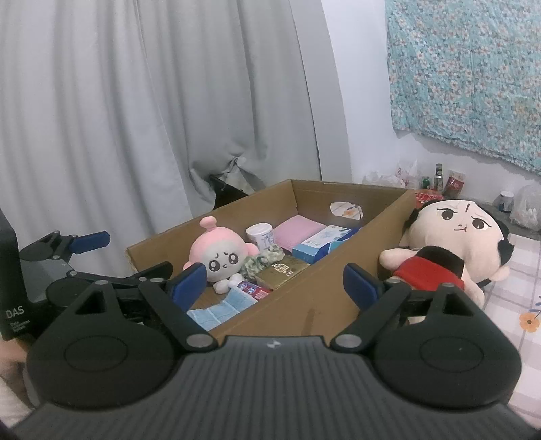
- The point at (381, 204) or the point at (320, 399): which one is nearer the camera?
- the point at (320, 399)
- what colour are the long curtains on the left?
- light grey
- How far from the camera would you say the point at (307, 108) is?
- 137.8 cm
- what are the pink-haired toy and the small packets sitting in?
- an open cardboard box
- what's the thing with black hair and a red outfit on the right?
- a plush doll
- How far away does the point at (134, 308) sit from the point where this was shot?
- 8.6 cm
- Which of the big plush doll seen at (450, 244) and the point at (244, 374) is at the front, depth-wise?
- the point at (244, 374)
